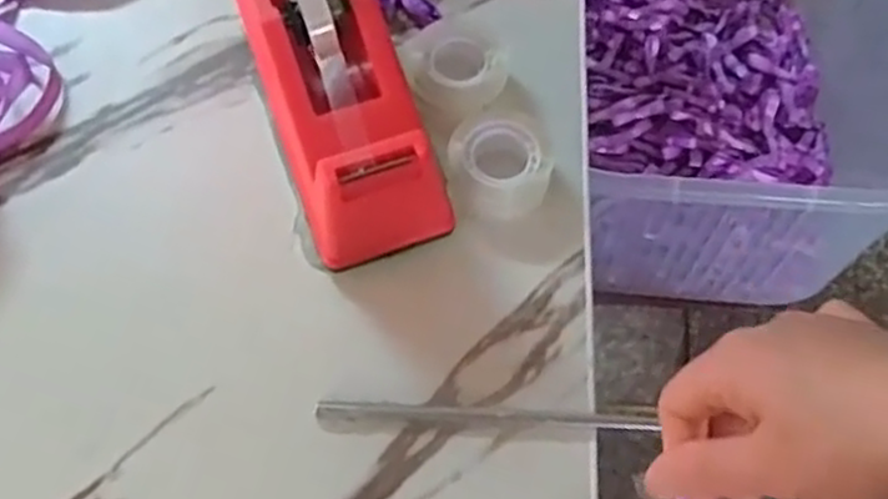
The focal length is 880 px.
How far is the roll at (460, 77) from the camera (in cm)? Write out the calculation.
Edge pixels: (422, 30), (477, 112)
True span ≈ 4.8 cm
Apparent span = √((477 - 422)² + (112 - 30)²) = 99 px
Depth = focal length × true span / apparent span = 880 × 4.8 / 99 = 42.7 cm
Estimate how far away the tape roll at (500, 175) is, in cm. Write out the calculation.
Edge pixels: (447, 166), (553, 167)
True span ≈ 4.8 cm
Apparent span = √((553 - 447)² + (167 - 166)²) = 106 px
Depth = focal length × true span / apparent span = 880 × 4.8 / 106 = 39.8 cm
